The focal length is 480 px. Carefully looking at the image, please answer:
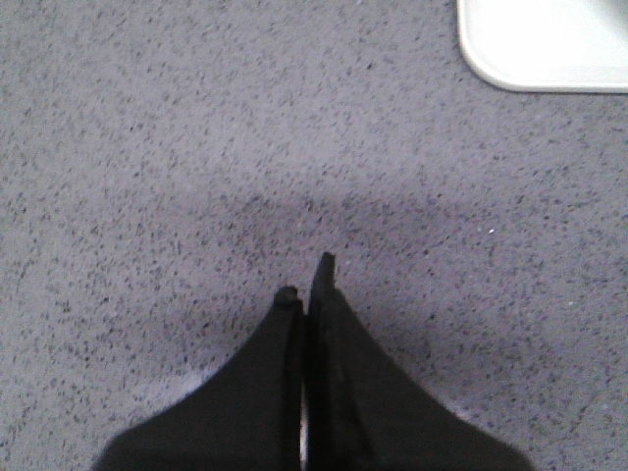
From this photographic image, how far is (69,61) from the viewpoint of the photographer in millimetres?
289

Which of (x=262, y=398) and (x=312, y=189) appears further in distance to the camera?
(x=312, y=189)

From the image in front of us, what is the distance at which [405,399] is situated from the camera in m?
0.072

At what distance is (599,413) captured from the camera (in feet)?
0.737

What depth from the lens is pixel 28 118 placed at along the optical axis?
11.05 inches

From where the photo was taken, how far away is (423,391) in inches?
2.98

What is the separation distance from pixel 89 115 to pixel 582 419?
11.82 inches

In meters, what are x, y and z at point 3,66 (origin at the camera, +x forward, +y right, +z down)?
(0.291, -0.187, -0.088)

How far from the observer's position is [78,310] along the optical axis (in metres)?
0.250

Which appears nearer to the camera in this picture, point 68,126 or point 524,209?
point 524,209

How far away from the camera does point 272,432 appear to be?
0.061 metres

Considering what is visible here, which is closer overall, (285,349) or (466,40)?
(285,349)

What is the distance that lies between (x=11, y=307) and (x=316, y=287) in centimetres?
20.4

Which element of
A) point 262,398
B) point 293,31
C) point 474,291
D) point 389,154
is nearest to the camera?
point 262,398

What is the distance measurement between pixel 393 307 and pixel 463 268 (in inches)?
1.60

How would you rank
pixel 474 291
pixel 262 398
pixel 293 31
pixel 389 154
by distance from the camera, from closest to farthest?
1. pixel 262 398
2. pixel 474 291
3. pixel 389 154
4. pixel 293 31

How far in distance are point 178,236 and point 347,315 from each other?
175 millimetres

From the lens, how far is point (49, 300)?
25.2 centimetres

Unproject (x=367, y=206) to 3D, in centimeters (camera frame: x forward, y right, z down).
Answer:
(25.5, 2.8, -0.4)

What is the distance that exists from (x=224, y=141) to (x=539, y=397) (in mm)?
206

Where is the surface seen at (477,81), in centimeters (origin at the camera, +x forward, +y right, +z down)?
(27.1, 9.1, -7.4)

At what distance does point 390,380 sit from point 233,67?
0.791 feet

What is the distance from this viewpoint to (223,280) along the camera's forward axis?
0.821 feet
